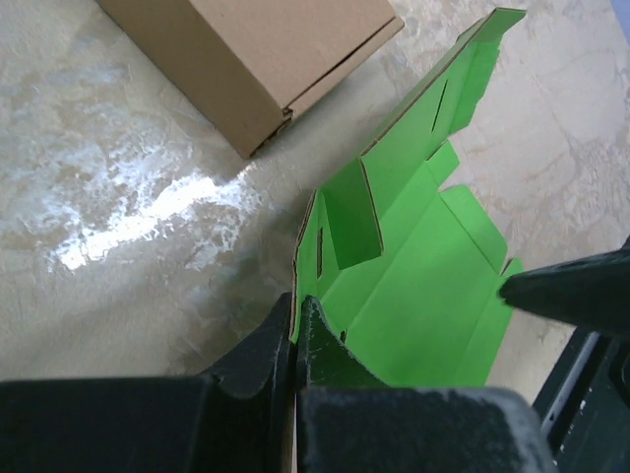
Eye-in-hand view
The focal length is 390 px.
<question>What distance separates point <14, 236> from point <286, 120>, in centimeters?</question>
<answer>It comes to 11.2 cm.</answer>
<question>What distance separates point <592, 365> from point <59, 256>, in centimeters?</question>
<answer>It comes to 38.6 cm.</answer>
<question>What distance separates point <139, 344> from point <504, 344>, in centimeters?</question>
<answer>It comes to 23.6 cm.</answer>
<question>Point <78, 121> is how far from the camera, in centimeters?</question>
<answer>That's 15.8 cm.</answer>
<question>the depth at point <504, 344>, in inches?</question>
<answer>Maybe 10.6 in.</answer>
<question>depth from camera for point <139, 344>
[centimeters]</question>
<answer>It's about 15.7 cm away.</answer>
